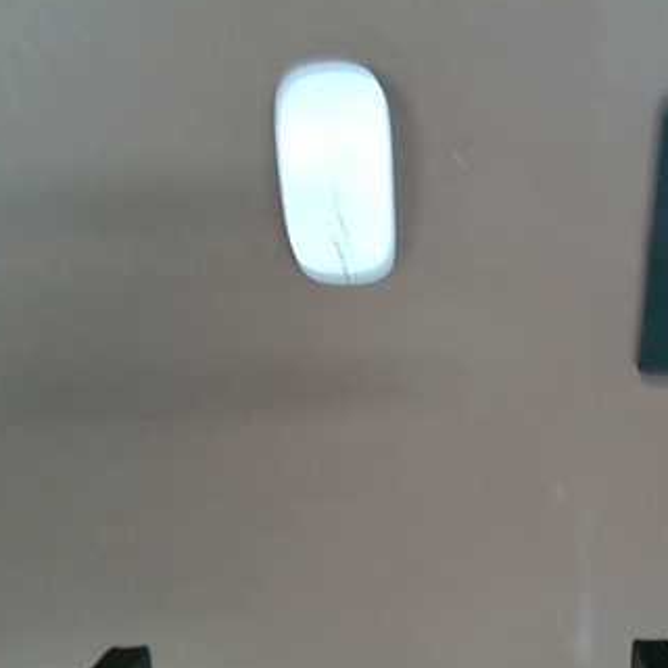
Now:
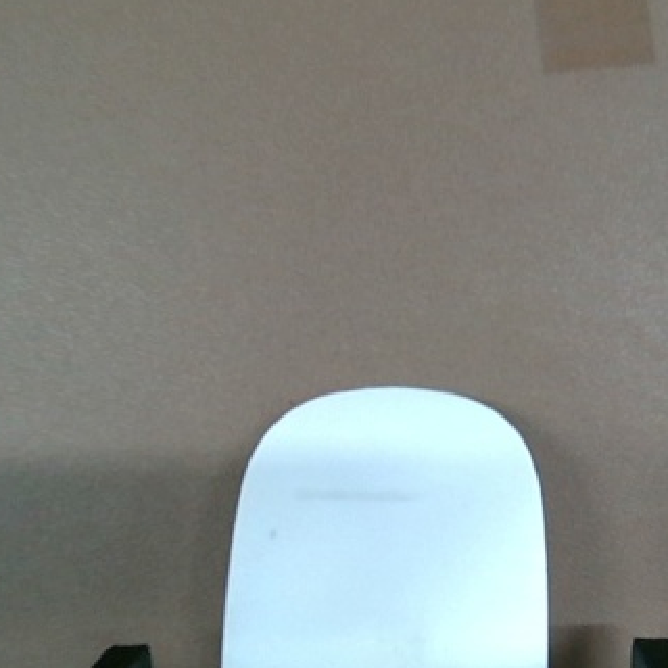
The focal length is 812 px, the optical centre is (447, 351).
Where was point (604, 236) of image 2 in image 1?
out of view
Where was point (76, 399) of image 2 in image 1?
[201, 42]
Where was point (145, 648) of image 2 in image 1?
on the gripper
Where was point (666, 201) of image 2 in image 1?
out of view
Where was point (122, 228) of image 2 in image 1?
out of view
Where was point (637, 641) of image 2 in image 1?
on the gripper
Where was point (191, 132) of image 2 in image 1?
out of view
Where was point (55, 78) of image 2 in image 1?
out of view
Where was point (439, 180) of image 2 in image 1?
out of view
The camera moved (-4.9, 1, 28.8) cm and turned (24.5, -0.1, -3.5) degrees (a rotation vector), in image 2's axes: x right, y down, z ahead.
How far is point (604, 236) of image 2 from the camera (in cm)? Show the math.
In image 1: out of view, so can't triangulate
Depth by eye ≈ 16.1 cm
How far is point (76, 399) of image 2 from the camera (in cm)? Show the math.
In image 1: (201, 42)
Lens distortion: small
Corrected for the turn = (201, 42) rotated by (-24.5, 0.1, 3.5) degrees = (227, 390)
Shift in x = 227 − 76 = 151 px
Pixels from centre = 227 − 447 = -220 px
Depth = (focal length × move right − pixels from centre × move ahead) ÷ shift = (812 × (-4.9) − (-220) × 28.8) ÷ 151 = (-3978.8 − (-6336)) ÷ 151 = 2357.2 ÷ 151 = 15.6 cm
